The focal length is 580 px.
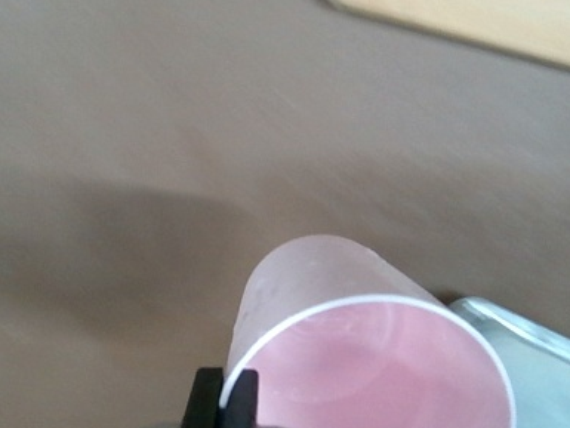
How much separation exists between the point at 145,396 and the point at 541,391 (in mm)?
211

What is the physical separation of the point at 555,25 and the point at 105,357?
0.288 meters

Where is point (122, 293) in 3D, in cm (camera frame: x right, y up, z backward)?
(-8.4, -4.1, -29.3)

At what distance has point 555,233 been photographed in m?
0.329

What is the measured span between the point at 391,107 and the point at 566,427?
7.82 inches

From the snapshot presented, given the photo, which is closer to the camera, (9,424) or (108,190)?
(108,190)

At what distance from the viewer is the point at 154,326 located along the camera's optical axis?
301 mm

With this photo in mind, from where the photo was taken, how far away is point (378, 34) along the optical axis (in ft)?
0.933

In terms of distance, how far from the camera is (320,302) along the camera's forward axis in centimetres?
13.6

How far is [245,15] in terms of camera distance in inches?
10.67

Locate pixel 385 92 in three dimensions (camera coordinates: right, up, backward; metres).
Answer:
(0.051, 0.062, -0.292)

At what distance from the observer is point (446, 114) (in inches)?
11.84

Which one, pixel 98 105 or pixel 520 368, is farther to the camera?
pixel 520 368

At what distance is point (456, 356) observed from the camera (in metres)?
0.170

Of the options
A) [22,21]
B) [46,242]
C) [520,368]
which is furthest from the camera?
[520,368]

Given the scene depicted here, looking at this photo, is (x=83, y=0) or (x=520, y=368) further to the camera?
(x=520, y=368)

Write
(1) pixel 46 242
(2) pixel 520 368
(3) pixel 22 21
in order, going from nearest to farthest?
(3) pixel 22 21
(1) pixel 46 242
(2) pixel 520 368

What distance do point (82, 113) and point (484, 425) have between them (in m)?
0.215

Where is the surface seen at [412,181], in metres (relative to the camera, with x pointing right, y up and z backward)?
(0.067, 0.017, -0.307)

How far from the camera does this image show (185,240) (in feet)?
0.960

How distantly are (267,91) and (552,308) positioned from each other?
211 millimetres

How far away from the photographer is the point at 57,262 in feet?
0.930

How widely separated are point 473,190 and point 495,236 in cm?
3.1
